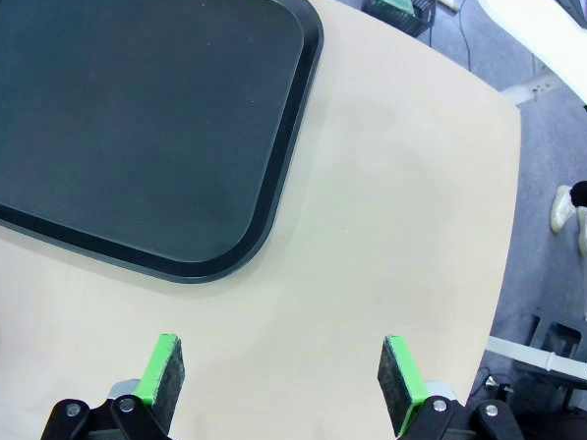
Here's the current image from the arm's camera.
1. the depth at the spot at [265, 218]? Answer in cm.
about 25.3 cm
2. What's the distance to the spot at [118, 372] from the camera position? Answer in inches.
about 9.1 in
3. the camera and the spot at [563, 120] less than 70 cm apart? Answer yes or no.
no
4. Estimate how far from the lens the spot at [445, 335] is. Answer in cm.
about 30.5 cm
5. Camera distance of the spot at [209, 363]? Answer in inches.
about 9.8 in
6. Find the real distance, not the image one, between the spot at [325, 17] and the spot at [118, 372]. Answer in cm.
about 35.2 cm
